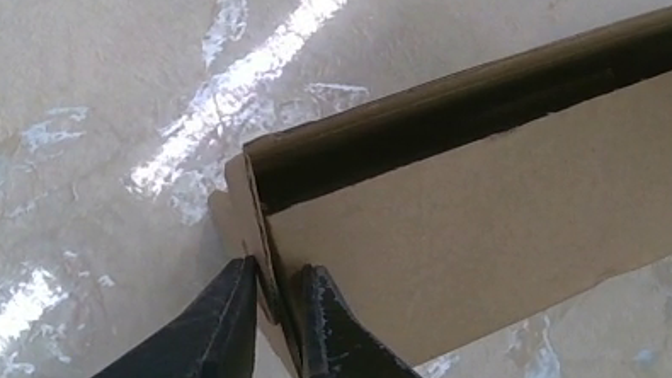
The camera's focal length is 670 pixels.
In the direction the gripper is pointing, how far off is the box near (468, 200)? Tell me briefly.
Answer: 21 millimetres from the fingertips.
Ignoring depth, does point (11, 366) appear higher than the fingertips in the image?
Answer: No.
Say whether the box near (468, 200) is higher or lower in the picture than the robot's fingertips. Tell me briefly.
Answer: In the picture, the box near (468, 200) appears higher than the robot's fingertips.
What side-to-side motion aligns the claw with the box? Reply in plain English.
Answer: 46 millimetres to the right to line up with the box.
